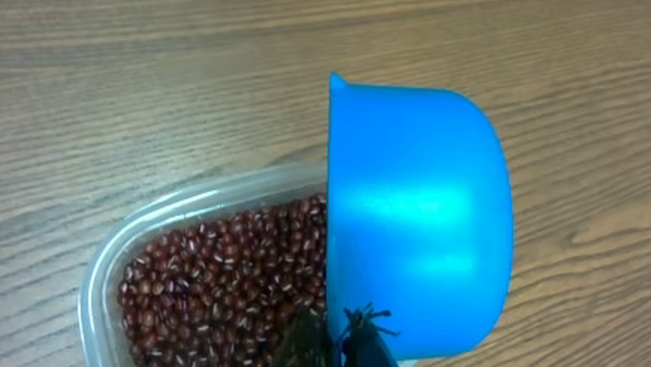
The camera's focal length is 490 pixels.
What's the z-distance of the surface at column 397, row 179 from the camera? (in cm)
approximately 10 centimeters
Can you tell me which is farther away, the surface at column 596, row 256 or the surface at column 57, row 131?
the surface at column 596, row 256
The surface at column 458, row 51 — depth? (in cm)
approximately 38 centimeters
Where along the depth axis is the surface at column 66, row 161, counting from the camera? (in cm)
approximately 28 centimeters
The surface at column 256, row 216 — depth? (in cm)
approximately 26 centimeters
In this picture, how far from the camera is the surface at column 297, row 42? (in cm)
approximately 34 centimeters
